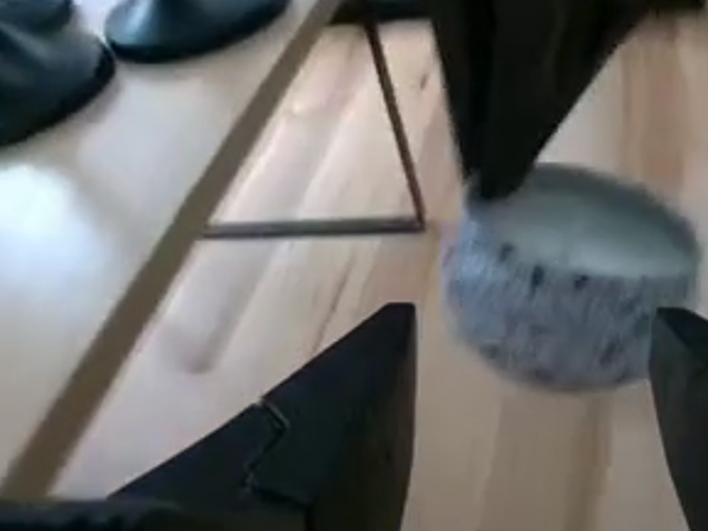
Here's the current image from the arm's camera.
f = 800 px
Looking through the camera, point [414, 222] is about 42.2 centimeters away.
Point [340, 99] is at a depth of 54.2 centimeters.
Looking through the camera, point [598, 6] is about 16.7 centimeters away.
Of the two, point [664, 315] and point [490, 507], the one nearest the camera is point [664, 315].
When point [706, 67] and point [1, 315] are compared by distance to the camera, the closer is point [1, 315].
